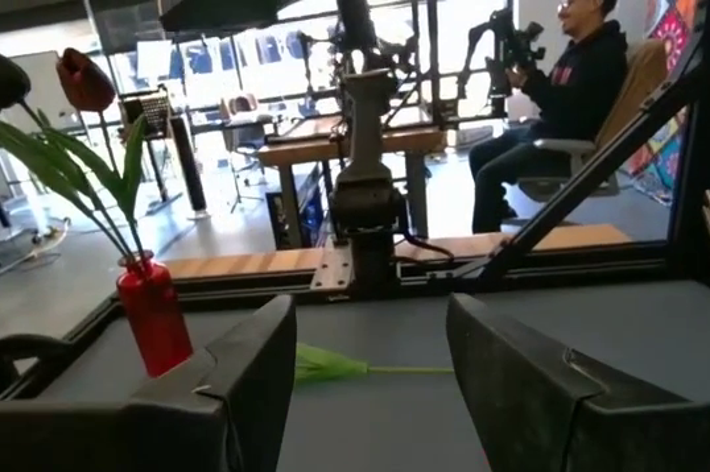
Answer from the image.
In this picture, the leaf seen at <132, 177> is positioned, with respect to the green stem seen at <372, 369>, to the left.
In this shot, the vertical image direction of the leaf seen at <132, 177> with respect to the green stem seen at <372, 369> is up.
